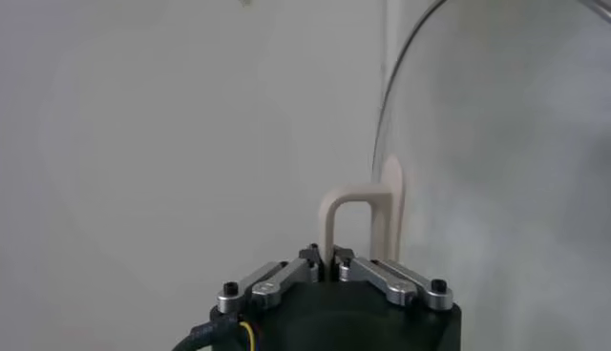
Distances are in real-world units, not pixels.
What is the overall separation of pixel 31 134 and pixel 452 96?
67.9cm

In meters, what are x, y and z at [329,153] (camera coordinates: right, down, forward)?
(0.039, -0.046, 0.576)

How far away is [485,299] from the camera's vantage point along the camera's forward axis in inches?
10.58

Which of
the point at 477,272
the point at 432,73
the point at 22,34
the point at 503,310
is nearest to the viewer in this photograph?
the point at 503,310

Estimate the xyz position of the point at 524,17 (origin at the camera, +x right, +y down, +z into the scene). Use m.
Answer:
(0.145, -0.107, 0.207)

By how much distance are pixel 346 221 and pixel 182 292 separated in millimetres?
363

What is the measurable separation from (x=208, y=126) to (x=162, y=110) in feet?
0.271

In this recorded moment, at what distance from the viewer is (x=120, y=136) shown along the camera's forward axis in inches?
21.81

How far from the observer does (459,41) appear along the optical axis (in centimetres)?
29.0

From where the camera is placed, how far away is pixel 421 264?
0.413 metres

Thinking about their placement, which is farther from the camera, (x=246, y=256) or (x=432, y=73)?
(x=246, y=256)

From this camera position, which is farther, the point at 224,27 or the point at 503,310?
the point at 224,27

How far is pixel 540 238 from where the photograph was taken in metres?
0.202

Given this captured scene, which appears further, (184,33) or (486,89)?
(184,33)

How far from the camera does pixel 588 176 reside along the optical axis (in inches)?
6.57

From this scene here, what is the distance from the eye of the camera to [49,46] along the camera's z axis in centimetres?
51.6

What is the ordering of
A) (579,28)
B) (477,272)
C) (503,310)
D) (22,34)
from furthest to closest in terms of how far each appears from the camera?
(22,34), (477,272), (503,310), (579,28)

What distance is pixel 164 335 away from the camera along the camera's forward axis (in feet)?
2.174

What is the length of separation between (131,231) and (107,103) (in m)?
0.239

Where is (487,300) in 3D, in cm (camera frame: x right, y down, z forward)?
(15.3, 10.5, 26.6)

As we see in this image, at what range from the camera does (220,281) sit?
0.635 m

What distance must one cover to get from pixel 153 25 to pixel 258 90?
0.198 metres

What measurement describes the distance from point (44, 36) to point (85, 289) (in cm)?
47.3
